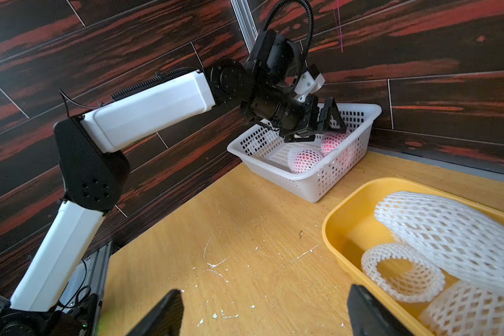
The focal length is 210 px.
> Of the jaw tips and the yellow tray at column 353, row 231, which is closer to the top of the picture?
The yellow tray at column 353, row 231.
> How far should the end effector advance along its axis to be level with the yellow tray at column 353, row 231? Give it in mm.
About 220 mm.
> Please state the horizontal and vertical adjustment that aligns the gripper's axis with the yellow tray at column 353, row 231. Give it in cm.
Right by 15.6 cm, down by 14.4 cm.
